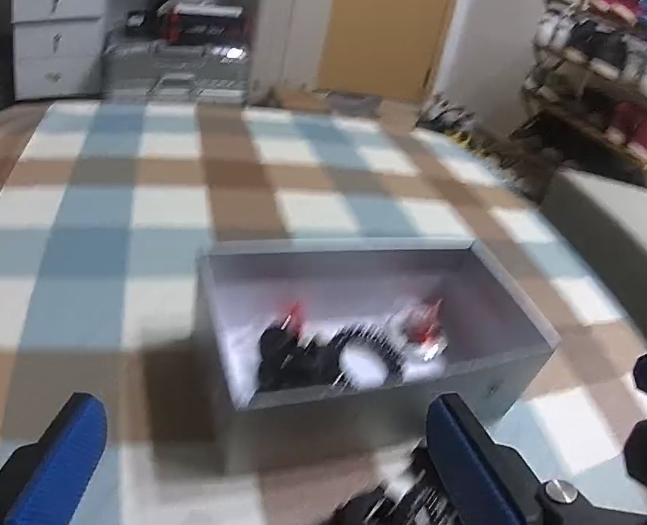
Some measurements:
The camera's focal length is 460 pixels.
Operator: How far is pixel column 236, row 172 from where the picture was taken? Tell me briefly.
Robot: Pixel column 236, row 172 sits 43.1 cm from the camera.
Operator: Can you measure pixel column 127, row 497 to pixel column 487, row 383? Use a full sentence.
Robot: The segment joining pixel column 127, row 497 and pixel column 487, row 383 has a length of 18.1 cm.
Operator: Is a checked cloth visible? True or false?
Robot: true
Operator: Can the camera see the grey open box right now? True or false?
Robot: true
